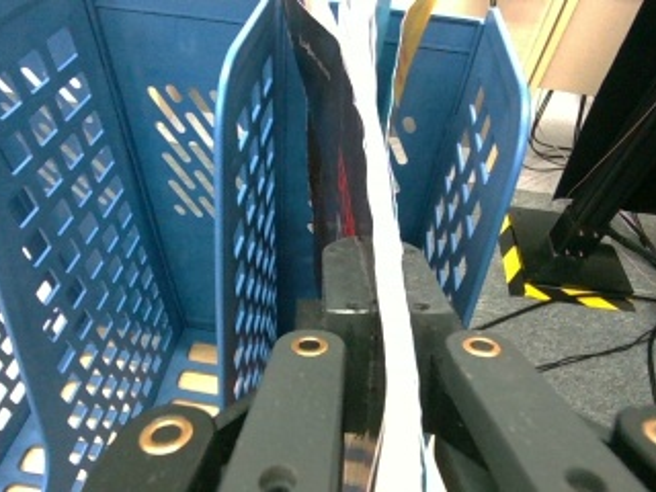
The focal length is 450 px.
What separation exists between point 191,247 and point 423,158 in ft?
0.524

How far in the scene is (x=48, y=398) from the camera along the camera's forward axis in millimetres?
196

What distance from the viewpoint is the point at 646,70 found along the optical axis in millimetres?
916

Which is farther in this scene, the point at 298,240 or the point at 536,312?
the point at 536,312

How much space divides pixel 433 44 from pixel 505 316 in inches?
42.94

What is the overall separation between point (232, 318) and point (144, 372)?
17.0 centimetres

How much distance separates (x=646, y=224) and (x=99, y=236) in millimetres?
1665

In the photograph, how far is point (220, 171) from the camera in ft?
0.424

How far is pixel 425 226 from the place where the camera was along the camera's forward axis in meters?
0.240

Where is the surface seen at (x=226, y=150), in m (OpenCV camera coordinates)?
(-0.030, -0.028, 0.132)

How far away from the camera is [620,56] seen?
2.977ft

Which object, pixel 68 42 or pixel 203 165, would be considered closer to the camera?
pixel 68 42

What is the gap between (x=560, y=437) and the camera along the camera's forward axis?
0.175 feet

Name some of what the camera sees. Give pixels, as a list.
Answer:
- dark cover (331,124)

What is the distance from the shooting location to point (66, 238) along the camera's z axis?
0.195 meters

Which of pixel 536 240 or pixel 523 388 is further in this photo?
pixel 536 240

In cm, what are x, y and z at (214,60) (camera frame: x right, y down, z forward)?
(-5.1, -8.4, 20.0)

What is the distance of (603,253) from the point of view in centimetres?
130.1
